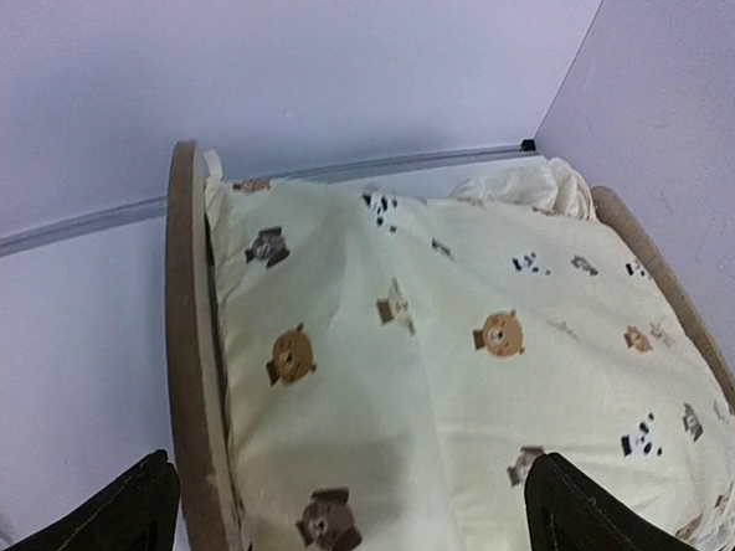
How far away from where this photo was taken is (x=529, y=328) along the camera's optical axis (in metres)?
0.247

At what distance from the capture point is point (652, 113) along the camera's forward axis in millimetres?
572

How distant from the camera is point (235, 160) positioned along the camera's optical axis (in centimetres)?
56.0

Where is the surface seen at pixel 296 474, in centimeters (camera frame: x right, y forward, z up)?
(-2.9, 15.9, -8.2)

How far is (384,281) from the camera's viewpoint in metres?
0.213

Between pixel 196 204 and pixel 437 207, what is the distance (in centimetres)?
22.0

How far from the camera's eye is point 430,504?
0.488 ft

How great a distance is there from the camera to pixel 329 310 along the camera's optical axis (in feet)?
0.661

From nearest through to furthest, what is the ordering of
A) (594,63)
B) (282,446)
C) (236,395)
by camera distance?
(282,446)
(236,395)
(594,63)

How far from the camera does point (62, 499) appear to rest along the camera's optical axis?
27.9 centimetres

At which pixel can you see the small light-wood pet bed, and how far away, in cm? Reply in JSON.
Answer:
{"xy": [189, 349], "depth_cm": 13.7}

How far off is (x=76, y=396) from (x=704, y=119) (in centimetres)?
91.6

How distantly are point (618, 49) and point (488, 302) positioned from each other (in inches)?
25.62

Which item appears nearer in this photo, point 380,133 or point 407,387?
point 407,387

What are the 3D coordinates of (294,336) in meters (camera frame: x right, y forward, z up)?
(-0.035, 0.199, -0.029)

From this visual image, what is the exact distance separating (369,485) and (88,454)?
0.321 m

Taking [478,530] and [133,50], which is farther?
[133,50]

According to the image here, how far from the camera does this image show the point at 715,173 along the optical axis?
1.627 ft
